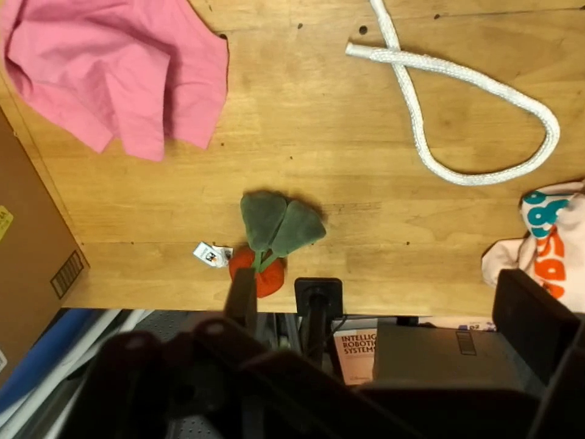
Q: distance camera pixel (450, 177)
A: 57.0 cm.
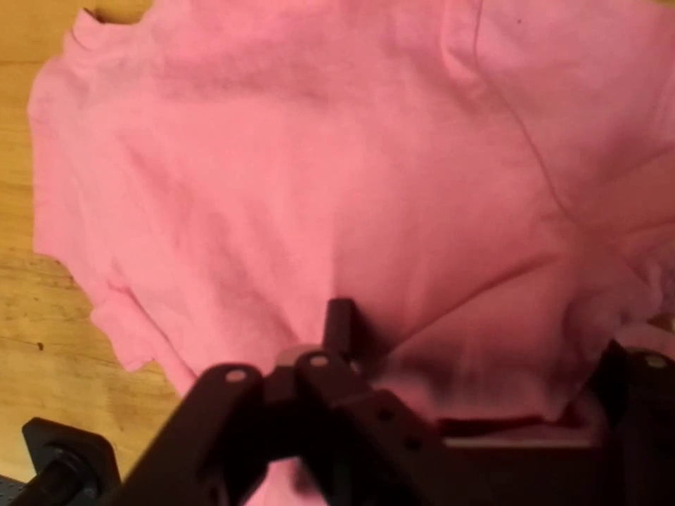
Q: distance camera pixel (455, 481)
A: 7.5 cm.
